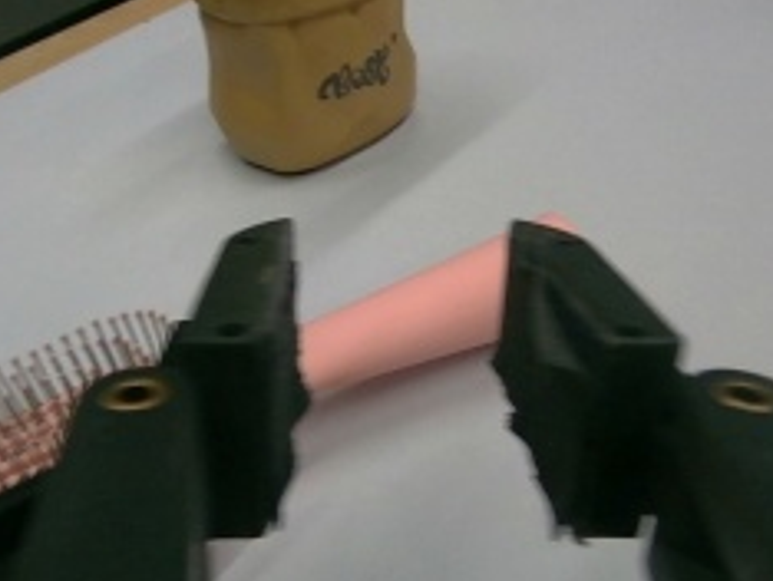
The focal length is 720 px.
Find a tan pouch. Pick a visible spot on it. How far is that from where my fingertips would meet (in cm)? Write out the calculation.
Where the fingertips would meet: at (417, 323), depth: about 11.2 cm
Tan pouch: at (312, 57), depth: about 25.0 cm
Ahead = object depth - fingertip depth = 25.0 - 11.2 = 13.8 cm
Right of the fingertips: about -2.4 cm
Down from the fingertips: about -9.0 cm
Distance = sqrt(ahead^2 + right^2 + down^2) = sqrt(13.8^2 + (-2.4)^2 + (-9.0)^2) = 16.6 cm
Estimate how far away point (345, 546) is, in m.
0.167
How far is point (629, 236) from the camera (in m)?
0.231
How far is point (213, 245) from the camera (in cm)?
25.6
